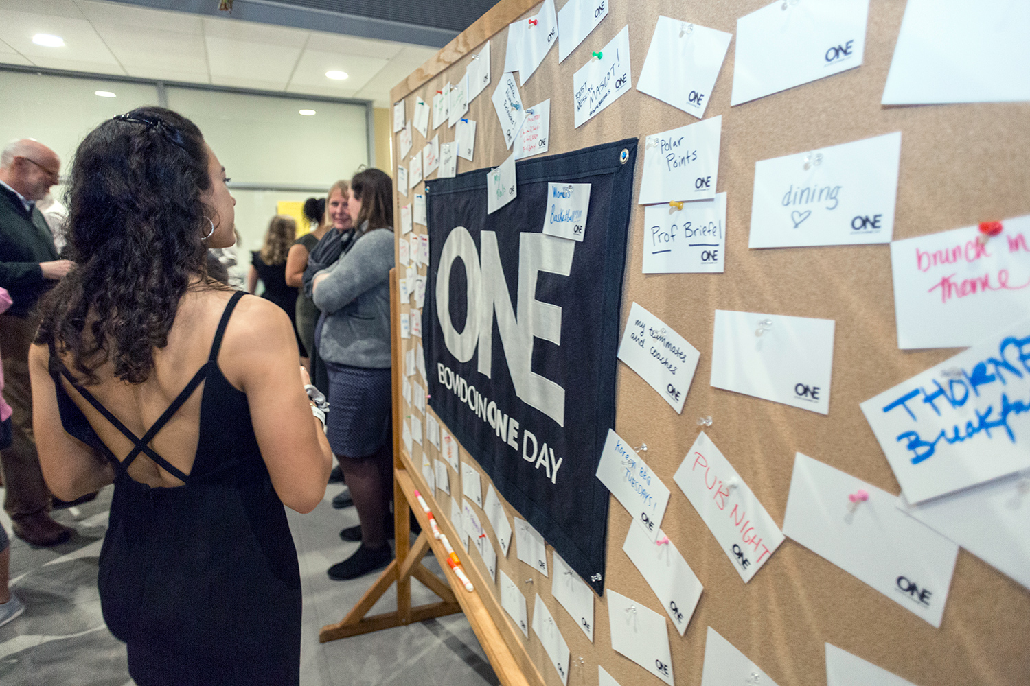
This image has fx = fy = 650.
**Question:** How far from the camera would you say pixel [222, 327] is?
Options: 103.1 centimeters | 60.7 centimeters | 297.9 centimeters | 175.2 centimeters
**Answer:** 103.1 centimeters

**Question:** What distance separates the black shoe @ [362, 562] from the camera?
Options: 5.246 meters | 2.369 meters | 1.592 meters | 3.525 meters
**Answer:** 2.369 meters

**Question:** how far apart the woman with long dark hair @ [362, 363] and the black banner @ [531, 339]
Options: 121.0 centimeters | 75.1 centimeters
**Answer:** 121.0 centimeters

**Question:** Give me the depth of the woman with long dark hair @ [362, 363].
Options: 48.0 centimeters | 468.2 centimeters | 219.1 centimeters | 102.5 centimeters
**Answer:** 219.1 centimeters

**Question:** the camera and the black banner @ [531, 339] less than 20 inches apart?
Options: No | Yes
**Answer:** No

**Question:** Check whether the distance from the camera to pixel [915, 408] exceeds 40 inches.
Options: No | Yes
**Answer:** No

